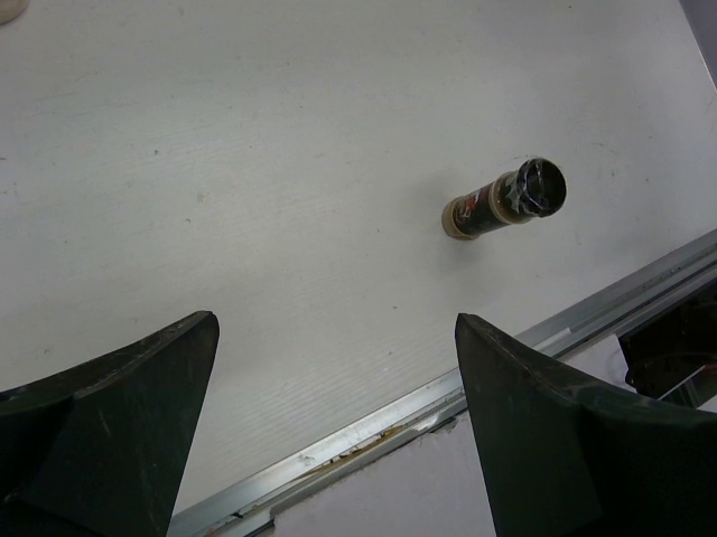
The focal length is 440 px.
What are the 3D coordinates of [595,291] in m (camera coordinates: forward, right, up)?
(0.440, 0.248, -0.019)

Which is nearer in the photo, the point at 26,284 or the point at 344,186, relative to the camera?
the point at 26,284

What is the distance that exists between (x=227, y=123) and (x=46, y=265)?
0.163 metres

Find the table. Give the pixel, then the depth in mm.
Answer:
[225, 135], 339 mm

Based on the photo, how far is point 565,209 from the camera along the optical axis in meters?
0.442

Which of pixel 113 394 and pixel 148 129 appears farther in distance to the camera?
pixel 148 129

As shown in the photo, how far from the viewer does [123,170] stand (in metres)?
0.312

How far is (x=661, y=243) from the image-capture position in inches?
18.97

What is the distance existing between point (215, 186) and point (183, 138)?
0.142 feet

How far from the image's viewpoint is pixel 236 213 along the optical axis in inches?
13.15

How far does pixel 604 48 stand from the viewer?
0.496 meters

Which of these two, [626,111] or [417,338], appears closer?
[417,338]

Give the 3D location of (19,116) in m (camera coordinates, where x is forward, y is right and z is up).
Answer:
(0.295, -0.224, 0.106)

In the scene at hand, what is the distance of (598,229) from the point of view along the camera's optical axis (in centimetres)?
45.3

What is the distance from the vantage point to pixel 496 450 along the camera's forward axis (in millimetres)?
108

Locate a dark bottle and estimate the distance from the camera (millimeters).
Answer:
(503,200), 317 millimeters

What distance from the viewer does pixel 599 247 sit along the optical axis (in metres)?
0.451

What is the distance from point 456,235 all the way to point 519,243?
7.4 cm

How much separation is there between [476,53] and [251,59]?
0.225 metres
